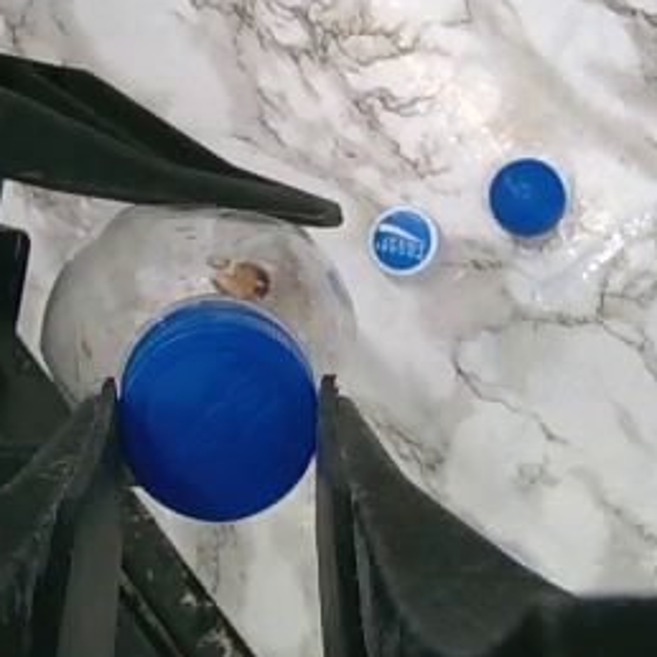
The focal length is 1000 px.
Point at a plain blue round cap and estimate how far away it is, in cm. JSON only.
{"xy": [525, 192], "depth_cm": 39.9}
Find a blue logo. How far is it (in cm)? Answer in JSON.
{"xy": [401, 235], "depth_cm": 41.1}
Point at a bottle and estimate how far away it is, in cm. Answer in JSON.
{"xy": [215, 317], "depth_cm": 14.4}
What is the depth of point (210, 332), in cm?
14.1
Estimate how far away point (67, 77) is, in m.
0.231
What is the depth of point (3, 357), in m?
0.252
